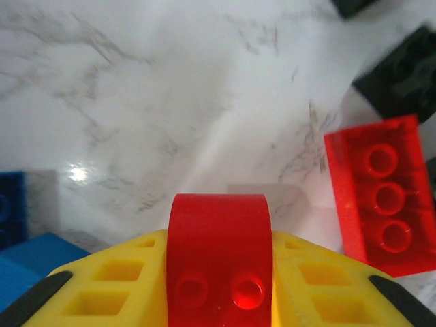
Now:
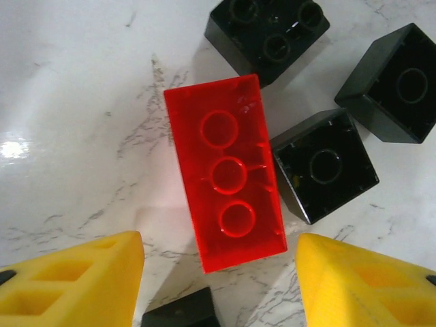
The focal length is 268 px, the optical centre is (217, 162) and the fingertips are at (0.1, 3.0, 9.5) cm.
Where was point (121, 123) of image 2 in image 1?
[283, 154]
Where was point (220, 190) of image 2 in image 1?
[381, 211]
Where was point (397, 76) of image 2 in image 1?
out of view
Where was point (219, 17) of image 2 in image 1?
[379, 73]
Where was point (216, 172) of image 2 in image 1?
[378, 195]
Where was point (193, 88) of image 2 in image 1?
[364, 128]
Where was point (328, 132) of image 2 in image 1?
out of view
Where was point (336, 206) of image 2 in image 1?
out of view
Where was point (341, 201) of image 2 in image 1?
out of view
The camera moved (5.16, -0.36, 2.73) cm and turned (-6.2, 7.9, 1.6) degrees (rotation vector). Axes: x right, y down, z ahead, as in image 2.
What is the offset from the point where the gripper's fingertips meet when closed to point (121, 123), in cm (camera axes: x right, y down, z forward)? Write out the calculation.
Same point in image 1: (283, 154)
Lens distortion: small
Without the rotation = (283, 154) rotated by (6.2, -7.9, -1.6) degrees = (245, 124)
Shift in x = 245 − 121 = 124 px
Pixels from centre = 245 − 217 = 28 px
Depth = (focal length × move right − pixels from centre × move ahead) ÷ shift = (268 × 5.16 − 28 × 2.73) ÷ 124 = (1382.88 − 76.44) ÷ 124 = 1306.44 ÷ 124 = 10.5 cm
Right of the camera = (x − centre x) × depth ÷ focal length = (121 − 217) × 10.5 ÷ 268 = -3.8 cm
Down from the camera = (y − centre y) × depth ÷ focal length = (123 − 162) × 10.5 ÷ 268 = -1.5 cm
Offset = (right, down, depth) − fingertips = (-3.8, -1.5, 10.5) − (0.1, 3.0, 9.5) = (-3.9, -4.5, 1.0) cm
Between the fingers? no
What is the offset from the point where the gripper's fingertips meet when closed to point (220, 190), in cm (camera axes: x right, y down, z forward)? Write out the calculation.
Same point in image 1: (381, 211)
Lens distortion: small
Without the rotation = (381, 211) rotated by (6.2, -7.9, -1.6) degrees = (333, 175)
Shift in x = 333 − 220 = 113 px
Pixels from centre = 333 − 217 = 116 px
Depth = (focal length × move right − pixels from centre × move ahead) ÷ shift = (268 × 5.16 − 116 × 2.73) ÷ 113 = (1382.88 − 316.68) ÷ 113 = 1066.2 ÷ 113 = 9.4 cm
Right of the camera = (x − centre x) × depth ÷ focal length = (220 − 217) × 9.4 ÷ 268 = 0.1 cm
Down from the camera = (y − centre y) × depth ÷ focal length = (190 − 162) × 9.4 ÷ 268 = 1.0 cm
Offset = (right, down, depth) − fingertips = (0.1, 1.0, 9.4) − (0.1, 3.0, 9.5) = (0.0, -2.0, -0.1) cm
Between the fingers? maybe
